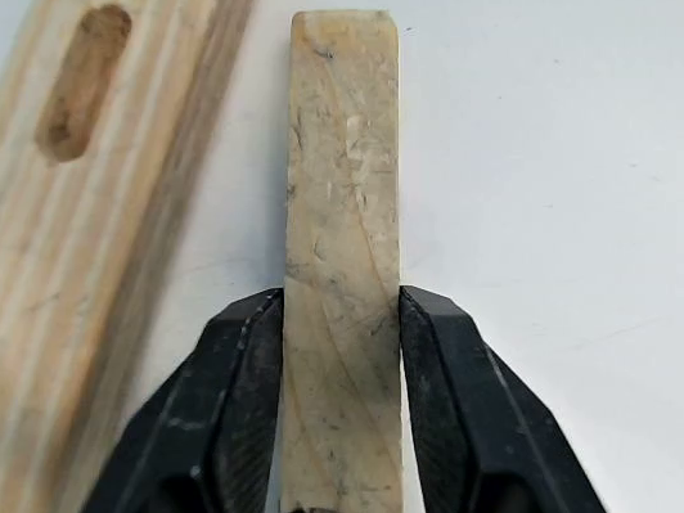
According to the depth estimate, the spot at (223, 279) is 10.9 centimeters from the camera.
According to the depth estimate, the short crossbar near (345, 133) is 10.2 centimeters from the camera.
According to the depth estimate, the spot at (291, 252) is 9.5 centimeters from the camera.
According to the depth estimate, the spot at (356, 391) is 8.7 centimeters from the camera.
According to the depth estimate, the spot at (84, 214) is 8.8 centimeters from the camera.
